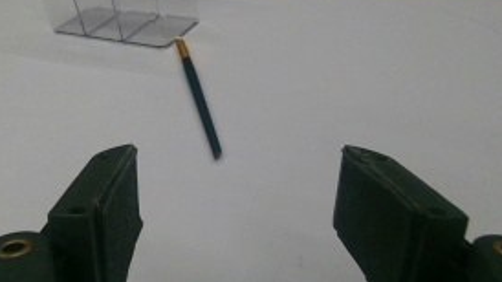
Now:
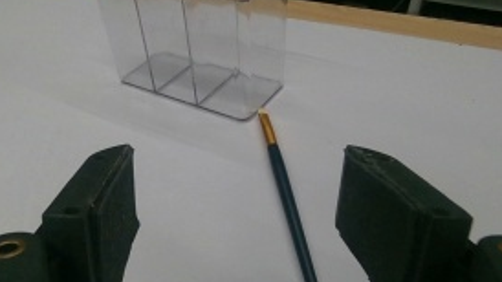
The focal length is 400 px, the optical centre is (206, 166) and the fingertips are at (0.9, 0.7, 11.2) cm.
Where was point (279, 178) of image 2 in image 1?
[192, 83]
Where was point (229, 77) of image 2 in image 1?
[150, 21]
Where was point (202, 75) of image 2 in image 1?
[126, 21]
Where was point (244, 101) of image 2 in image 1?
[163, 34]
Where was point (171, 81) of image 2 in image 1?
[99, 27]
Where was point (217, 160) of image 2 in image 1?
[140, 77]
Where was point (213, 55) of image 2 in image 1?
[135, 6]
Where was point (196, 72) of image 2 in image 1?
[121, 19]
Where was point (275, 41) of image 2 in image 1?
out of view
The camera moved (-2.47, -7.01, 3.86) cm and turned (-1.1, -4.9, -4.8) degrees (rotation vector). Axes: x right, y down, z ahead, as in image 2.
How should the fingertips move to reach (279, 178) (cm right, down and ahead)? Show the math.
Same point in image 1: (192, 83)
Lens distortion: small
With the camera's turn undone = (192, 83) rotated by (1.1, 4.9, 4.8) degrees = (234, 75)
Parallax in y = 75 - 178 = -103 px
Pixels from centre = 75 - 166 = -91 px
Depth = (focal length · move down - pixels from centre · move ahead) / parallax = (400 · (-7.01) - (-91) · 3.86) / (-103) = (-2804 - (-351.26)) / (-103) = -2452.74 / (-103) = 23.8 cm
Right of the camera = (x - centre x) · depth / focal length = (279 - 206) · 23.8 / 400 = 4.3 cm
Down from the camera = (y - centre y) · depth / focal length = (178 - 166) · 23.8 / 400 = 0.7 cm
Offset = (right, down, depth) - fingertips = (4.3, 0.7, 23.8) - (0.9, 0.7, 11.2) = (3.4, 0.0, 12.6) cm
Would closing now pinch that exact spot? no
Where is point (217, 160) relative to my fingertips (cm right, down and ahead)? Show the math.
Same point in image 1: (140, 77)
Lens distortion: small
With the camera's turn undone = (140, 77) rotated by (1.1, 4.9, 4.8) degrees = (182, 66)
Parallax in y = 66 - 160 = -94 px
Pixels from centre = 66 - 166 = -100 px
Depth = (focal length · move down - pixels from centre · move ahead) / parallax = (400 · (-7.01) - (-100) · 3.86) / (-94) = (-2804 - (-386)) / (-94) = -2418 / (-94) = 25.7 cm
Right of the camera = (x - centre x) · depth / focal length = (217 - 206) · 25.7 / 400 = 0.7 cm
Down from the camera = (y - centre y) · depth / focal length = (160 - 166) · 25.7 / 400 = -0.4 cm
Offset = (right, down, depth) - fingertips = (0.7, -0.4, 25.7) - (0.9, 0.7, 11.2) = (-0.2, -1.1, 14.5) cm
Would closing now pinch that exact spot? no
